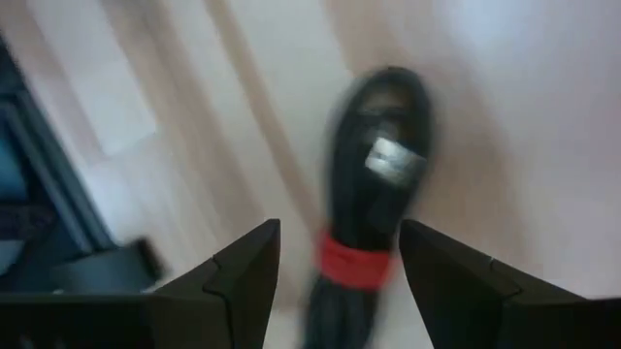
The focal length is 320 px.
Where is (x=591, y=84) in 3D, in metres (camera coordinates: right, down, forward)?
(0.097, -0.032, 0.108)

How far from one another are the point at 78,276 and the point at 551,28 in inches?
8.85

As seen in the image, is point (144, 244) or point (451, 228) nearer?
point (451, 228)

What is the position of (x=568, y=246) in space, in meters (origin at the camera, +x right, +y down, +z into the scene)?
(0.099, 0.027, 0.120)

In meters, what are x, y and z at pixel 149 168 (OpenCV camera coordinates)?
(-0.076, -0.004, 0.149)

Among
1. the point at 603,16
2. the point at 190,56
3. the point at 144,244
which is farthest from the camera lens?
the point at 144,244

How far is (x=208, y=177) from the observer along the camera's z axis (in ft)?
0.472

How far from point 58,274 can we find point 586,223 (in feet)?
0.767

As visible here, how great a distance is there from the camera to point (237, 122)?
0.136m

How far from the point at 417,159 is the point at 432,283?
1.61 inches

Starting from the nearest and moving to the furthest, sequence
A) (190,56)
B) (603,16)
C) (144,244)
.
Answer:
1. (603,16)
2. (190,56)
3. (144,244)

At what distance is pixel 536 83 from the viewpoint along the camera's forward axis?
0.111 m

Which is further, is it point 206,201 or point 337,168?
point 206,201

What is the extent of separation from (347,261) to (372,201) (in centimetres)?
2.3

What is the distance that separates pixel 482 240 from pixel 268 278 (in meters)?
0.090

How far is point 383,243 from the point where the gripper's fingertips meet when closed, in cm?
1.6

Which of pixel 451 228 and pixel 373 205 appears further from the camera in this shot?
pixel 451 228

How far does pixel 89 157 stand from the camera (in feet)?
0.505

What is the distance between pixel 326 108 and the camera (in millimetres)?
127

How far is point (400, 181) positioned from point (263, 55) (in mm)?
74

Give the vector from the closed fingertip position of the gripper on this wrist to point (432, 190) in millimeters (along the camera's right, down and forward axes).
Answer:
(38, -13, 17)

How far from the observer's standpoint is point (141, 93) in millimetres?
142

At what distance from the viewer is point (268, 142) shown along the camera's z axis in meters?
0.135

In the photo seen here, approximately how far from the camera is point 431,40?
0.115m

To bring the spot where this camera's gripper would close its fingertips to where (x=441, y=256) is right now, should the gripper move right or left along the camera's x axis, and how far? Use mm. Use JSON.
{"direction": "right", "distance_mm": 22}

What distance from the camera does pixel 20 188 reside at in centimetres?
15.5

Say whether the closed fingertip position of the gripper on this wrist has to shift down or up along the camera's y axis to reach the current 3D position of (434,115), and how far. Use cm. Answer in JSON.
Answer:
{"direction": "up", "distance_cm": 4.2}
